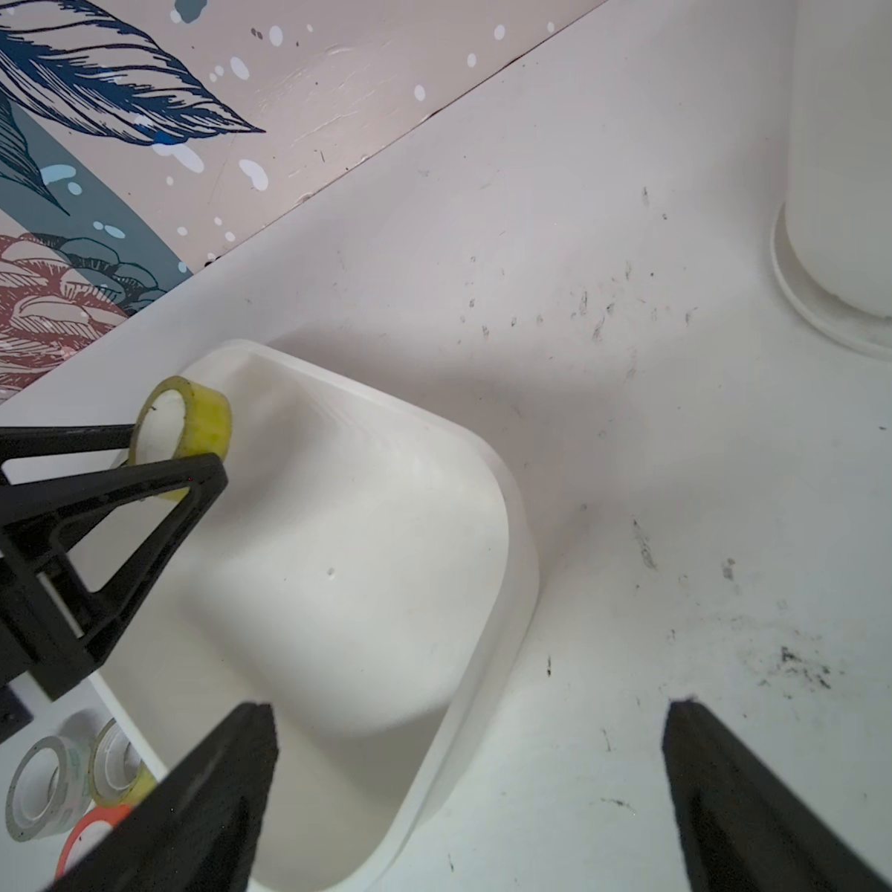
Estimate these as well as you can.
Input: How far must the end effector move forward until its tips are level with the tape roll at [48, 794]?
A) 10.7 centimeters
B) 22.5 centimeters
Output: A
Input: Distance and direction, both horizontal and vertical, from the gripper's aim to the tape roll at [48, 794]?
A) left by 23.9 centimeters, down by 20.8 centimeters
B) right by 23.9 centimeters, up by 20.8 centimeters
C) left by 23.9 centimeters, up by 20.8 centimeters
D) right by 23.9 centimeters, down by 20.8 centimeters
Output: A
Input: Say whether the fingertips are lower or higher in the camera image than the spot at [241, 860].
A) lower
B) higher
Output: B
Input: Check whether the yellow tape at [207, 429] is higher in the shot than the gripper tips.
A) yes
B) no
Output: A
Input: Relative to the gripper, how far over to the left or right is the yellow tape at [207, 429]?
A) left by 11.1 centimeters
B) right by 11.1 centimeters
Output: A
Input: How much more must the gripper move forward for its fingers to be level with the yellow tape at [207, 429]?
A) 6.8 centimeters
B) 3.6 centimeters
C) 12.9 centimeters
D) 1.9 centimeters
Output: C
